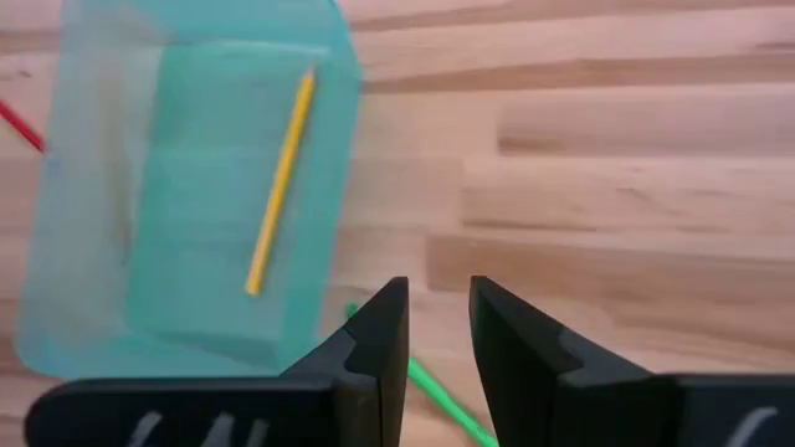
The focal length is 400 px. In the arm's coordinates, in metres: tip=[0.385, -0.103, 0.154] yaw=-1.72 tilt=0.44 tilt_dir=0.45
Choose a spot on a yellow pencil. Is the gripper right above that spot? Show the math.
Yellow pencil: at (280, 180)
Spot straight below the gripper: (484, 252)
Offset right in the picture: about -0.147 m
Offset up in the picture: about 0.051 m
Picture right, in the arm's axes = (cos(yaw), sin(yaw)) = (cos(-1.72), sin(-1.72)) = (-0.149, -0.989)
Picture up, in the arm's axes = (-sin(yaw), cos(yaw)) = (0.989, -0.149)
Move = offset right * picture right + offset up * picture up = -0.147 * (-0.149, -0.989) + 0.051 * (0.989, -0.149) = (0.072, 0.138) m
Target = tip + move = (0.385, -0.103) + (0.072, 0.138) = (0.457, 0.035) m
Length of the move = sqrt(0.072^2 + 0.138^2) = 0.156 m
Lined up (within 0.02 m)? 0.156 >= 0.02, so no
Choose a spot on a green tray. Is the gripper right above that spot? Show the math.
Green tray: at (112, 248)
Spot straight below the gripper: (484, 252)
Offset right in the picture: about -0.298 m
Offset up in the picture: about -0.002 m
Picture right, in the arm's axes = (cos(yaw), sin(yaw)) = (cos(-1.72), sin(-1.72)) = (-0.149, -0.989)
Picture up, in the arm's axes = (-sin(yaw), cos(yaw)) = (0.989, -0.149)
Move = offset right * picture right + offset up * picture up = -0.298 * (-0.149, -0.989) + (-0.002) * (0.989, -0.149) = (0.042, 0.295) m
Target = tip + move = (0.385, -0.103) + (0.042, 0.295) = (0.427, 0.192) m
Length of the move = sqrt(0.042^2 + 0.295^2) = 0.298 m
Lined up (within 0.02 m)? 0.298 >= 0.02, so no
